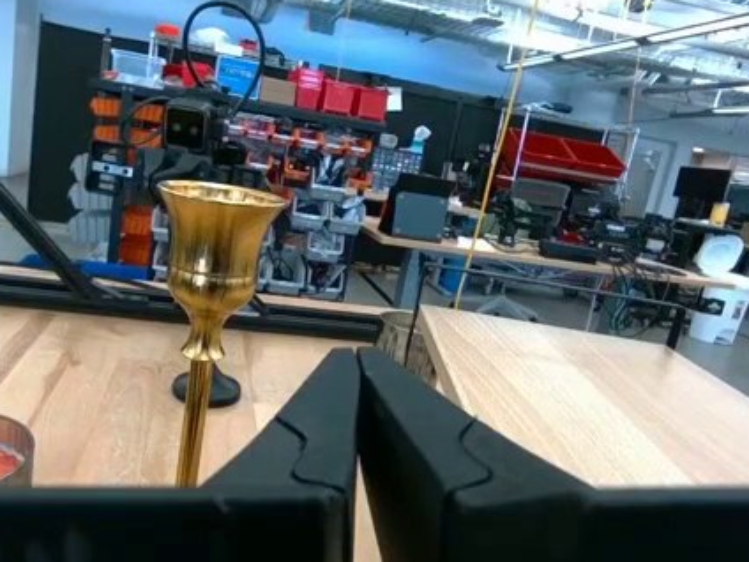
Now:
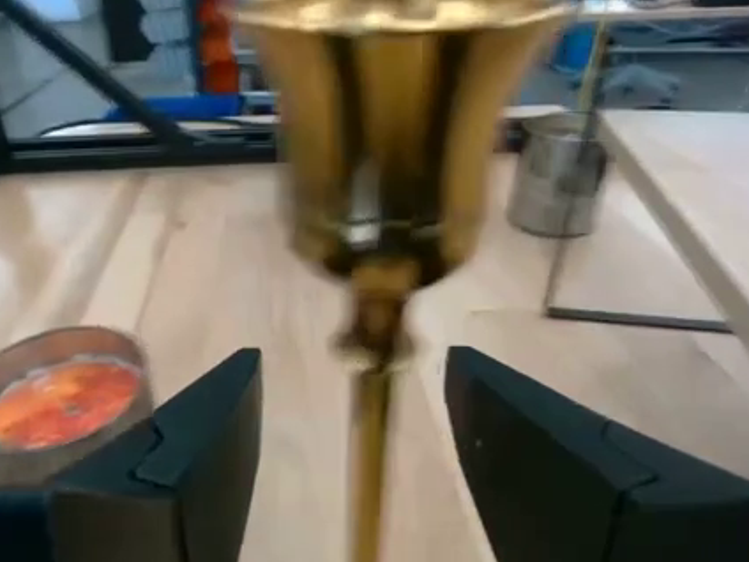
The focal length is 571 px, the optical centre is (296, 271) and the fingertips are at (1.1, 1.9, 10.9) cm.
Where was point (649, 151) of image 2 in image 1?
[442, 331]
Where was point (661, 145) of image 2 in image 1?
[452, 329]
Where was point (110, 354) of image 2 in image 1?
out of view
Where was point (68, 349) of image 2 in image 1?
out of view
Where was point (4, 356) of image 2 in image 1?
out of view
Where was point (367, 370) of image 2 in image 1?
[194, 355]
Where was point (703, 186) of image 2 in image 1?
[465, 354]
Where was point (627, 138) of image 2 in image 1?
[432, 323]
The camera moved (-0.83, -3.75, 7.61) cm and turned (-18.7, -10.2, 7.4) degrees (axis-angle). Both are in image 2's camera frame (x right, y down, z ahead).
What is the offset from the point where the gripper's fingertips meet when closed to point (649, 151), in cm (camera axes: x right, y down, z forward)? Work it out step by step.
Same point in image 1: (442, 331)
Lens distortion: small
Without the rotation = (442, 331) rotated by (18.7, 10.2, -7.4) degrees = (557, 111)
Disparity in x = 557 − 649 = -92 px
Pixels from centre = 557 − 296 = 261 px
Depth = (focal length × move right − pixels from centre × move ahead) / disparity = (571 × (-0.83) − 261 × 7.61) / (-92) = (-473.93 − 1986.21) / (-92) = -2460.14 / (-92) = 26.7 cm
Right of the camera ≈ 16.7 cm
Down from the camera ≈ -5.7 cm
Offset = (right, down, depth) − fingertips = (16.7, -5.7, 26.7) − (1.1, 1.9, 10.9) = (15.6, -7.6, 15.8) cm
If I closed now, would that point be between the fingertips? no
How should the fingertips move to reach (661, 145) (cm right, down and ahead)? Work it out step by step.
Same point in image 1: (452, 329)
Lens distortion: small
Without the rotation = (452, 329) rotated by (18.7, 10.2, -7.4) degrees = (569, 108)
Disparity in x = 569 − 661 = -92 px
Pixels from centre = 569 − 296 = 273 px
Depth = (focal length × move right − pixels from centre × move ahead) / disparity = (571 × (-0.83) − 273 × 7.61) / (-92) = (-473.93 − 2077.53) / (-92) = -2551.46 / (-92) = 27.7 cm
Right of the camera ≈ 17.9 cm
Down from the camera ≈ -6.2 cm
Offset = (right, down, depth) − fingertips = (17.9, -6.2, 27.7) − (1.1, 1.9, 10.9) = (16.8, -8.1, 16.8) cm
If I closed now, would that point be between the fingertips? no
